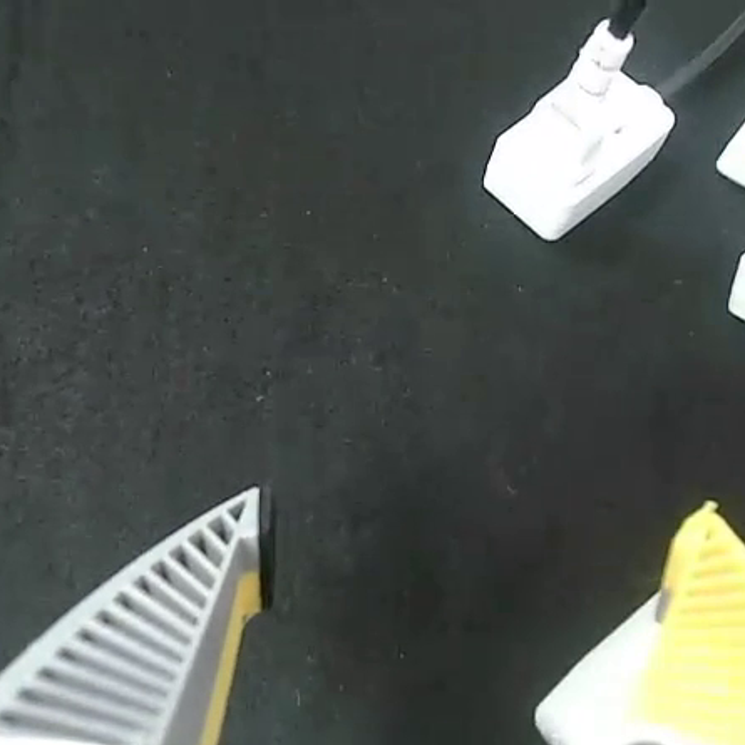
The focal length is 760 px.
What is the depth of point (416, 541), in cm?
18.5
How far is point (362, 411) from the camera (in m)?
0.20
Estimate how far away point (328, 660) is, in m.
0.17
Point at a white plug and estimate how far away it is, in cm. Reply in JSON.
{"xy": [596, 129], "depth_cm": 19.8}
